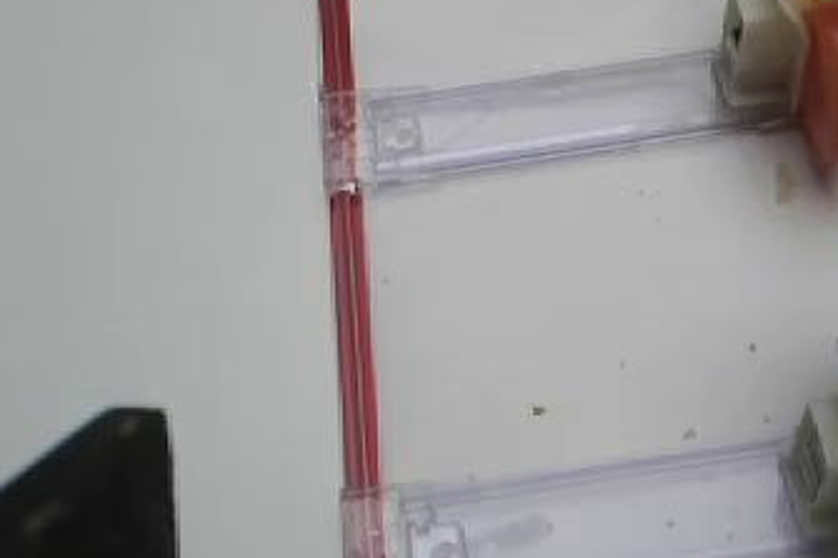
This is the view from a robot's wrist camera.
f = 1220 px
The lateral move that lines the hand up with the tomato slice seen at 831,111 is 3.7 in to the right.
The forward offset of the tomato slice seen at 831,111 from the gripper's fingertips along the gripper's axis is 8.9 in.
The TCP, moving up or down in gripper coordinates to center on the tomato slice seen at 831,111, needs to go 1.2 in down.
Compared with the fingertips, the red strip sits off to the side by 1.9 in to the left.
